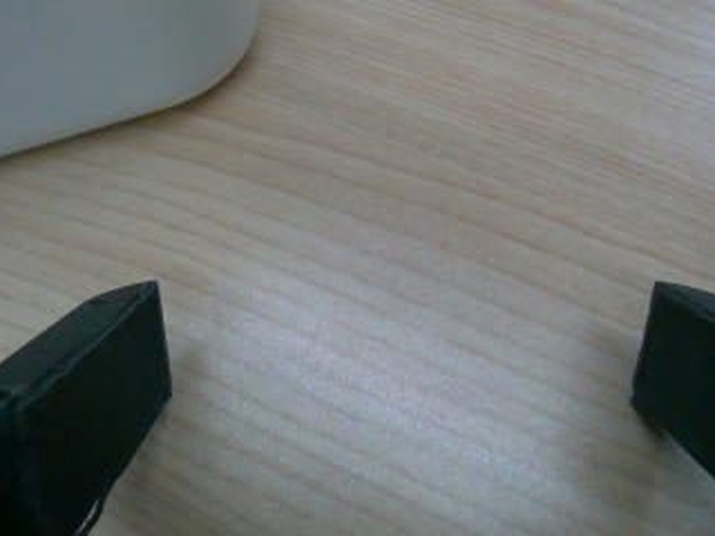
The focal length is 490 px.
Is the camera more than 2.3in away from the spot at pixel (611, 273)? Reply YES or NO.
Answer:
YES
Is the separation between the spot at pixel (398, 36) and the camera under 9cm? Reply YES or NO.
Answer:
NO
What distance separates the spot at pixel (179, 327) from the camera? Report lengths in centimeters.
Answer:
The range from the camera to the spot at pixel (179, 327) is 10.6cm.
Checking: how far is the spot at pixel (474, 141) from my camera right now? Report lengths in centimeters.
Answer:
Relative to the camera, the spot at pixel (474, 141) sits at a depth of 12.7cm.
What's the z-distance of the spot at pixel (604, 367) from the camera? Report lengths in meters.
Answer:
The spot at pixel (604, 367) sits 0.102m from the camera.
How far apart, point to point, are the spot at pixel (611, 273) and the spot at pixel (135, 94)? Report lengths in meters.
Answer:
As the crow flies, the spot at pixel (611, 273) to the spot at pixel (135, 94) is 0.120m.
